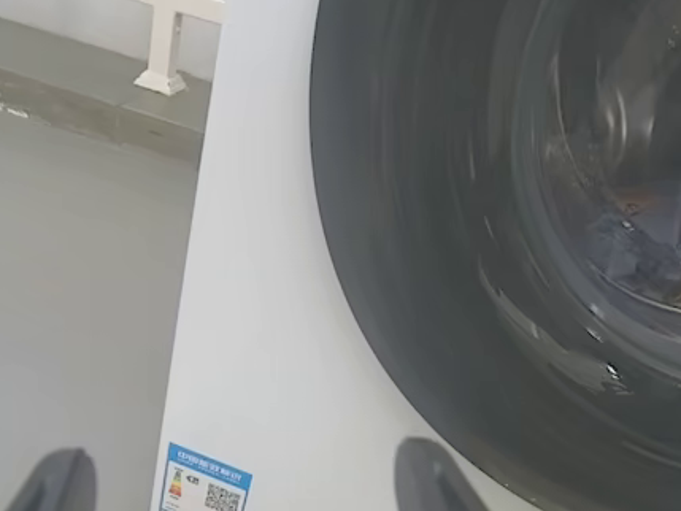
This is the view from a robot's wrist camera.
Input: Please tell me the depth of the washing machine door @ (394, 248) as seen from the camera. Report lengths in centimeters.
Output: 39.4 centimeters
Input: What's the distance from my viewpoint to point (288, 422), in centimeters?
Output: 51.4 centimeters
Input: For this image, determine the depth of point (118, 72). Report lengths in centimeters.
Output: 119.2 centimeters
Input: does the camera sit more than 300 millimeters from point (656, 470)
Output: yep
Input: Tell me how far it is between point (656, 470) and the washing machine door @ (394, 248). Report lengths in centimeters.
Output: 18.6 centimeters
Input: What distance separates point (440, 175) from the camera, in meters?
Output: 0.384 meters
